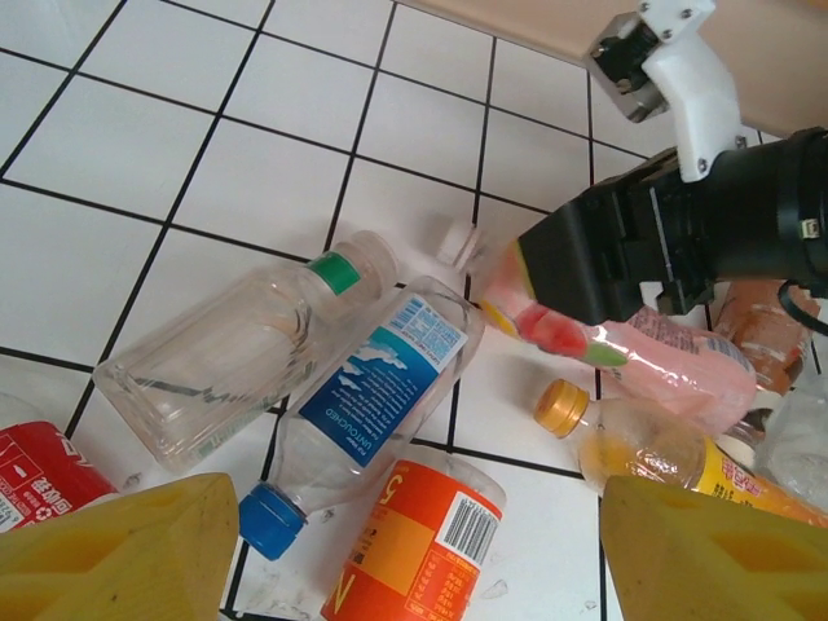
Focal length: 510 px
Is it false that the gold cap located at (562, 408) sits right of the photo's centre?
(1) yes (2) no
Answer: (2) no
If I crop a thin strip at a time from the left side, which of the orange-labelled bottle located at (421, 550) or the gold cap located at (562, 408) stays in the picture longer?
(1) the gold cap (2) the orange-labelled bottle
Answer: (1) the gold cap
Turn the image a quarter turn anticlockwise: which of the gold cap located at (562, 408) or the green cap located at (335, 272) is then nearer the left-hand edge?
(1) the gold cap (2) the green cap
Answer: (2) the green cap
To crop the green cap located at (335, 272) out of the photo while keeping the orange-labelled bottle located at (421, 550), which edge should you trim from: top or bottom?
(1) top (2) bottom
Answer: (1) top
